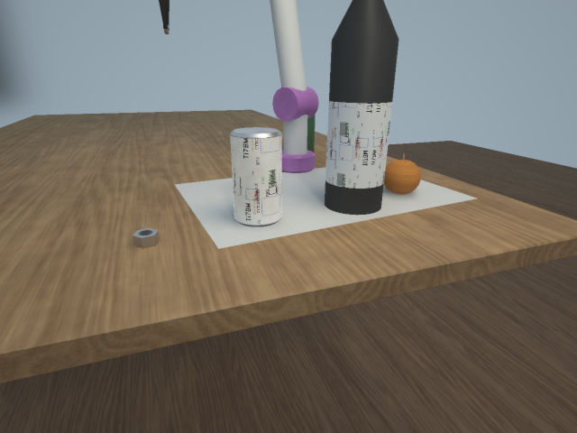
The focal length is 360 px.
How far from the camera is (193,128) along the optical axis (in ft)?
4.453

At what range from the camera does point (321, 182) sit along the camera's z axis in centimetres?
68.6

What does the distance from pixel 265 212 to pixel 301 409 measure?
38.63 inches

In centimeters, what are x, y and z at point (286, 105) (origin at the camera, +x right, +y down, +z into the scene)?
(-0.4, -21.7, 71.1)

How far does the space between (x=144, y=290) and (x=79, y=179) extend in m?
0.467

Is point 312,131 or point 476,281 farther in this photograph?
point 476,281

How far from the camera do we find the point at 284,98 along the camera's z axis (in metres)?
0.709

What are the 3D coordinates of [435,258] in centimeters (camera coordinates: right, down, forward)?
(16.4, 4.7, 40.5)

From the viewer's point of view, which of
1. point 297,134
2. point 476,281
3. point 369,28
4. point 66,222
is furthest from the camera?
point 476,281

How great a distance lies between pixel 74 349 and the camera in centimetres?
28.4

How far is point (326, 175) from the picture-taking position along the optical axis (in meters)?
0.544

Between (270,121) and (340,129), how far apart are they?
1.135m

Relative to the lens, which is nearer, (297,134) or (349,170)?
(349,170)

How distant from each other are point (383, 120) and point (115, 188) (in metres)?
0.464

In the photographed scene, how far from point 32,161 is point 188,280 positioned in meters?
0.705

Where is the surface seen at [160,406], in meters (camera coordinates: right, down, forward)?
(-0.427, 0.635, 1.219)

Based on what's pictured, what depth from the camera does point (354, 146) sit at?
19.45 inches

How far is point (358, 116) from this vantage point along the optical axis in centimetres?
47.9

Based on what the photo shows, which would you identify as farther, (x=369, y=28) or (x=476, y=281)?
(x=476, y=281)

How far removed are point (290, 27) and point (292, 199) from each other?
339 mm

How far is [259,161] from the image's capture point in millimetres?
449

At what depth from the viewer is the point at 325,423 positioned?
1.163m

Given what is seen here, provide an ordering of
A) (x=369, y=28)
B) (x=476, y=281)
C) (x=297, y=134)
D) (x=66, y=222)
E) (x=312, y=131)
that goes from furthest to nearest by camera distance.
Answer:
(x=476, y=281)
(x=312, y=131)
(x=297, y=134)
(x=66, y=222)
(x=369, y=28)
